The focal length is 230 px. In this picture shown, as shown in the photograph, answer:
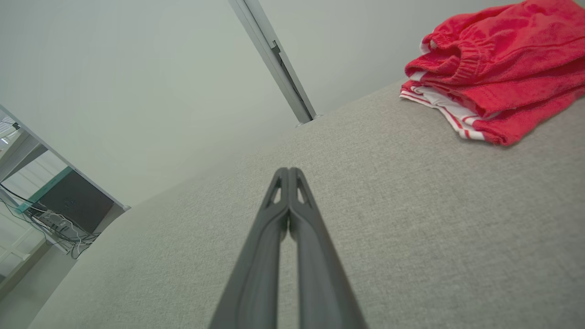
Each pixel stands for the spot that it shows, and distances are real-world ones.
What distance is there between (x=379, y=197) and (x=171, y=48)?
2.321ft

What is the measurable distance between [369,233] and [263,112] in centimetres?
61.8

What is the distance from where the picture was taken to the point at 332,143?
328 millimetres

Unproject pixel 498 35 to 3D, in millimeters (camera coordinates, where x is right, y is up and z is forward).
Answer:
(201, 123, 206)

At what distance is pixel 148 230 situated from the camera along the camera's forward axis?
16.31 inches

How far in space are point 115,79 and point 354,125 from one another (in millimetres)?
787

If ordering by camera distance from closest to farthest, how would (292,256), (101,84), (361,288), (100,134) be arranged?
(361,288)
(292,256)
(101,84)
(100,134)

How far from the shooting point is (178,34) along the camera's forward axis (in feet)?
2.02

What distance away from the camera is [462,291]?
0.14 m

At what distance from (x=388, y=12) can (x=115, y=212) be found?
7.806 feet

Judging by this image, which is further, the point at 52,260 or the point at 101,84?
the point at 52,260

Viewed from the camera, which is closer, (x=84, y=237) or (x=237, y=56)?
(x=237, y=56)

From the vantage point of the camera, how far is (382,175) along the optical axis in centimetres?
23.4

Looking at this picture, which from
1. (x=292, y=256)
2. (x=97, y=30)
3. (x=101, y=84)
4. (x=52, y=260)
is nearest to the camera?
(x=292, y=256)

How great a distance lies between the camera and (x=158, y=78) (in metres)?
0.70

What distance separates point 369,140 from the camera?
28.9 centimetres

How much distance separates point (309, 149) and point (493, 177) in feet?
0.72

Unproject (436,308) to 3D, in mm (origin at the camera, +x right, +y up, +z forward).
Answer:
(93, -94, 139)

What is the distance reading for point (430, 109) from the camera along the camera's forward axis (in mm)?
279

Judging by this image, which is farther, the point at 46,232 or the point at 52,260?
the point at 52,260

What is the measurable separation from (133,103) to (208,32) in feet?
1.24

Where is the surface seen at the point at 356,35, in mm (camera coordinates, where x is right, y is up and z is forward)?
(174, 341, 595)

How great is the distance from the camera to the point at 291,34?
0.60 metres
